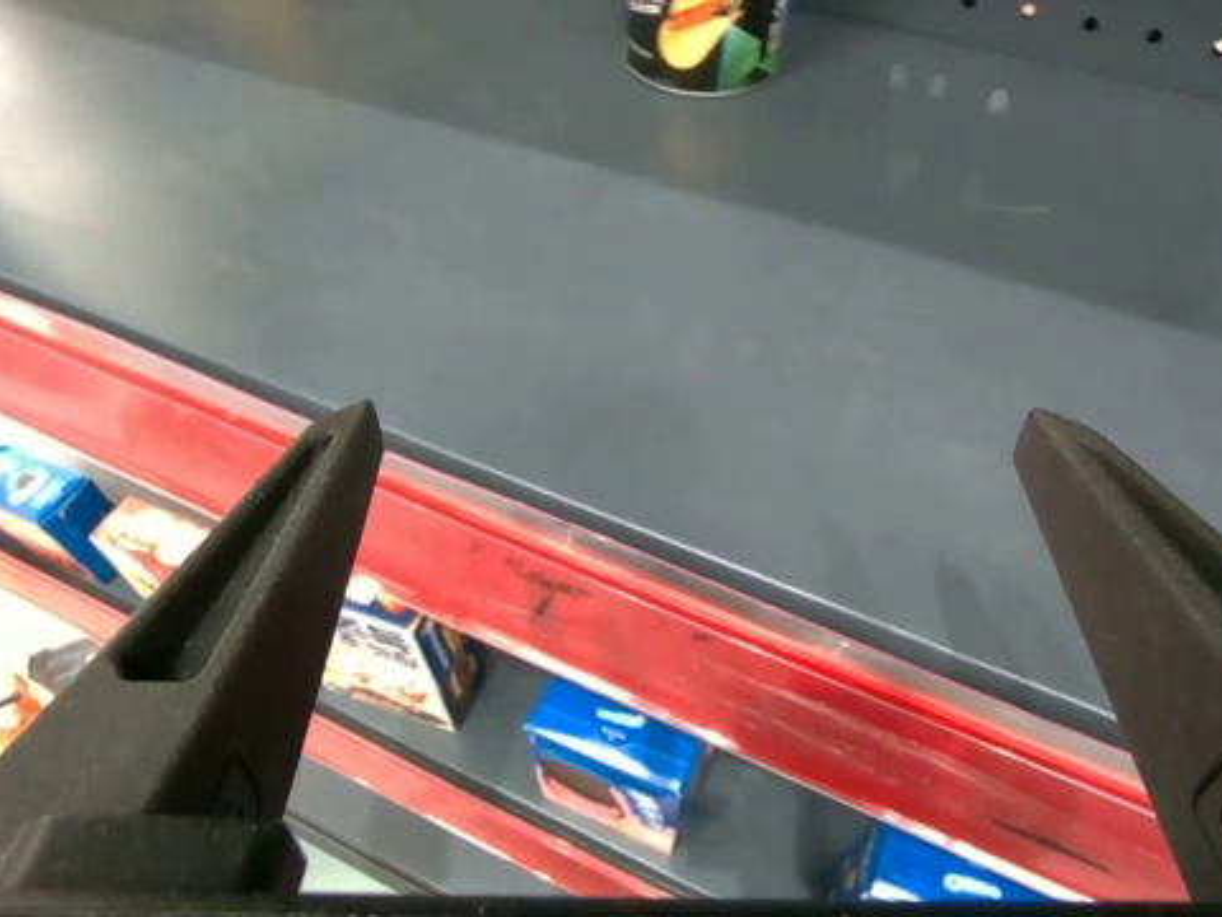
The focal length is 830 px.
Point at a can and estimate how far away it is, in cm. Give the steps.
Position in the image: (703, 42)
Opposite edges: (627, 48), (777, 48)
Apparent size = 777 - 627 = 150 px
Actual size ≈ 6.1 cm
Distance = focal length * actual size / apparent size = 830 * 6.1 / 150 = 33.8 cm
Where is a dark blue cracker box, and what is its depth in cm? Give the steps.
Position in the image: (617, 762)
Opposite edges: (525, 725), (685, 797)
Apparent size = sqrt((685 - 525)^2 + (797 - 725)^2) = 175 px
Actual size ≈ 9.2 cm
Distance = focal length * actual size / apparent size = 830 * 9.2 / 175 = 43.6 cm
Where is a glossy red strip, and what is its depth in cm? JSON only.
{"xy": [805, 701], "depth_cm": 21.4}
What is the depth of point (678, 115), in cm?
32.5
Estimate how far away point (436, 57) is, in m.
0.34
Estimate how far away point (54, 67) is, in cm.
33.8
